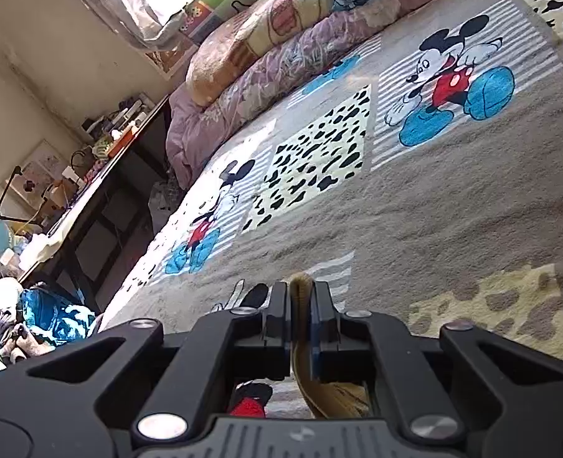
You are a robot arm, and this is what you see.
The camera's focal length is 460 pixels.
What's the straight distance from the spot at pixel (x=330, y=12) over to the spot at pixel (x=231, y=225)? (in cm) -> 67.4 centimeters
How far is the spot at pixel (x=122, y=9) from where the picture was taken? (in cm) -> 154.4 centimeters
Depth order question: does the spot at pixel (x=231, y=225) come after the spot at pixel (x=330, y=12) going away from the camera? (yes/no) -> no
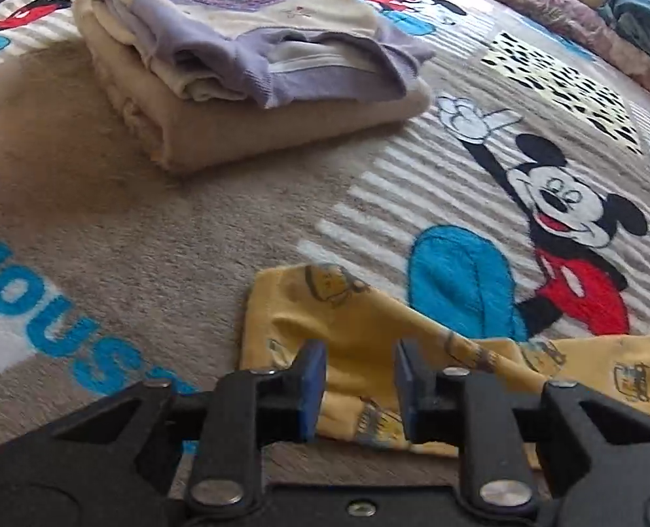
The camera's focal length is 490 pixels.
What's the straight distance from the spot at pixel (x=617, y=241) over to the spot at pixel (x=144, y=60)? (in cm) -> 39.6 centimeters
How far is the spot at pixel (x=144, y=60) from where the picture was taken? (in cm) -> 27.5 centimeters
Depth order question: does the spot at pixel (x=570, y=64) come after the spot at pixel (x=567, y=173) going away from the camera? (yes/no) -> yes
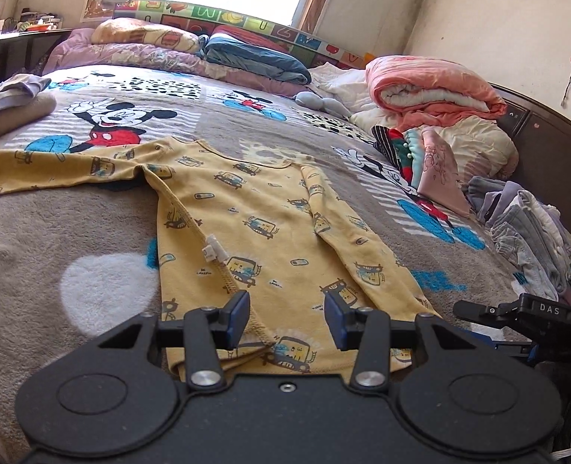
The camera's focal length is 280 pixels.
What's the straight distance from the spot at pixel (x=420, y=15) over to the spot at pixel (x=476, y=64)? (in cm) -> 76.1 centimeters
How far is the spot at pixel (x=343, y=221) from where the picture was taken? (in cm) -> 30.3 centimeters
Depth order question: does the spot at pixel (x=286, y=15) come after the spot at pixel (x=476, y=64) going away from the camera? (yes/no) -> yes
